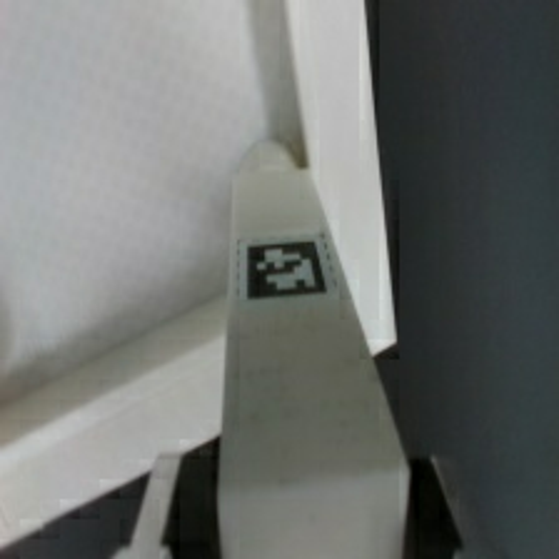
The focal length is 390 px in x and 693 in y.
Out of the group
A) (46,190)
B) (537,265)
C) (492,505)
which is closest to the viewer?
(46,190)

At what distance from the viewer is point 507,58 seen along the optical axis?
18.2 centimetres

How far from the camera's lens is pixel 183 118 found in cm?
17.4

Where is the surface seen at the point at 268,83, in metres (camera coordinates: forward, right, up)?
(0.173, -0.007, 0.047)

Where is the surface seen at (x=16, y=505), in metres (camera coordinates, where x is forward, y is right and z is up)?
(0.183, -0.124, -0.060)

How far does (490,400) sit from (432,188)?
8.4cm

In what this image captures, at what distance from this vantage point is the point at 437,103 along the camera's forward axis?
7.26 inches

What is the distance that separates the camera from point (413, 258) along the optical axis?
201 mm

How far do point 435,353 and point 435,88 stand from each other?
80 mm

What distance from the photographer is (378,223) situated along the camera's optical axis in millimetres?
166

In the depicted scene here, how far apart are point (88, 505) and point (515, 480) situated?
0.249m

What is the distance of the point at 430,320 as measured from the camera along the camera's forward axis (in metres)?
0.210

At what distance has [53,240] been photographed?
0.182 m

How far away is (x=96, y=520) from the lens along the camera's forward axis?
220 millimetres

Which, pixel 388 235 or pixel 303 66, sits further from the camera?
pixel 388 235

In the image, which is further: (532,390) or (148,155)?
(532,390)

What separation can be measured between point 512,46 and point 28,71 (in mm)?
213

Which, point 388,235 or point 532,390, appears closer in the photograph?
point 388,235

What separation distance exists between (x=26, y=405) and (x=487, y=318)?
0.236 m

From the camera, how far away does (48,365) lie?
7.66 inches

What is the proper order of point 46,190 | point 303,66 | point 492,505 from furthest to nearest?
point 492,505, point 46,190, point 303,66

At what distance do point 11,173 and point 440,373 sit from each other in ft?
0.716

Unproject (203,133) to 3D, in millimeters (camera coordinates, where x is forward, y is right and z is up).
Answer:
(176, -36, 36)
